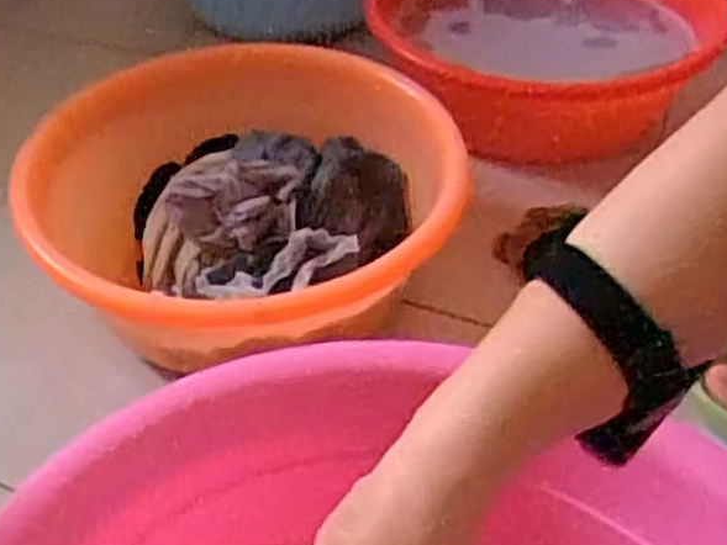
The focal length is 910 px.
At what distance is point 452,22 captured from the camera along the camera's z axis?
3.398ft

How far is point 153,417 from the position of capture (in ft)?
1.651

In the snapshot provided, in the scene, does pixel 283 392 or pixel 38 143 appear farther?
pixel 38 143

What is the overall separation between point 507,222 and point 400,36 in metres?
0.280

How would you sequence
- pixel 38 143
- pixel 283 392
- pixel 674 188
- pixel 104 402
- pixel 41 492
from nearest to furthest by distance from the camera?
pixel 674 188 < pixel 41 492 < pixel 283 392 < pixel 104 402 < pixel 38 143

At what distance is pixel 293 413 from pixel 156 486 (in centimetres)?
8.9

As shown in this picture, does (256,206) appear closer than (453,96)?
Yes

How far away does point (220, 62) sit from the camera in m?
0.830

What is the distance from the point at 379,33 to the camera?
3.278 feet

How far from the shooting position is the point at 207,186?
2.383ft

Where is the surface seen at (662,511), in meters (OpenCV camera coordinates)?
(0.157, 0.127, 0.521)

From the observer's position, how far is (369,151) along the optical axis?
2.690ft

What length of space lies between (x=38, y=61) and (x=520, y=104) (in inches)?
29.45

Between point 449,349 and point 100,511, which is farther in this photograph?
point 449,349

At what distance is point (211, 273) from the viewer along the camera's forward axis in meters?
0.729

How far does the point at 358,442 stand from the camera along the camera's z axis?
0.560m

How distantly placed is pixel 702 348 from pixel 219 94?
551 millimetres

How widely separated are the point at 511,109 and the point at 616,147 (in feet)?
0.413

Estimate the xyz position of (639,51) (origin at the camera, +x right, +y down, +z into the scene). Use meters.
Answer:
(0.286, -0.234, 0.986)

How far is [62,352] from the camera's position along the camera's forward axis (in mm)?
770

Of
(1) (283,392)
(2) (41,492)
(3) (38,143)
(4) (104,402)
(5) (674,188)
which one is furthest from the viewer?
(3) (38,143)

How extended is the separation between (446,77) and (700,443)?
45.1 cm

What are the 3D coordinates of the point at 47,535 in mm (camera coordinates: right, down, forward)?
(-170, 141, 481)
